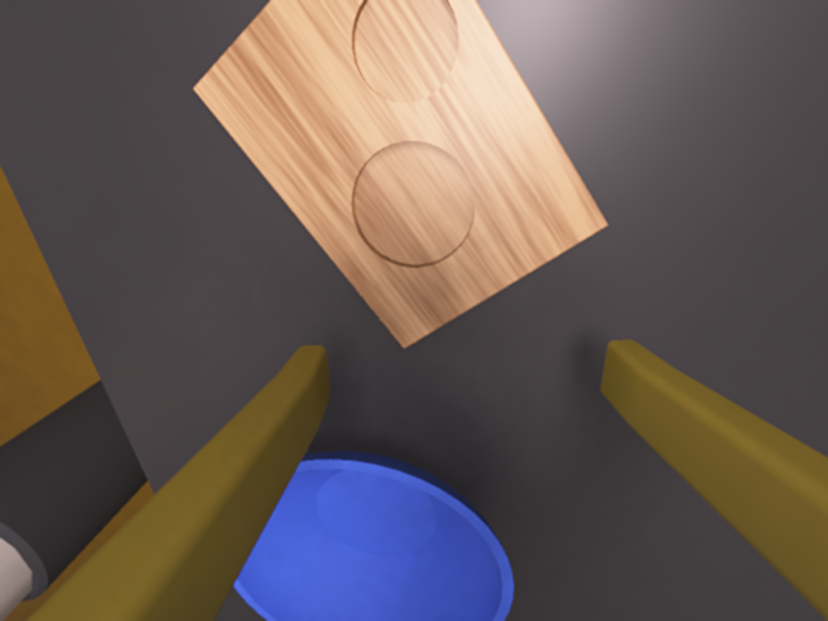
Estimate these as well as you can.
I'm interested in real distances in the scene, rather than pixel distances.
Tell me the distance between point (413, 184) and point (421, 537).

Approximately 17.6 centimetres

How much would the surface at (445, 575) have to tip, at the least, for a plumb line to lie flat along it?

Approximately 50°

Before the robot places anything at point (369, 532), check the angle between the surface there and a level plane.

Approximately 0°

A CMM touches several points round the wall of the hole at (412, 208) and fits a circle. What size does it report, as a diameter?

Approximately 4.1 centimetres

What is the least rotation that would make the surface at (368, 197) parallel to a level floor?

Approximately 0°

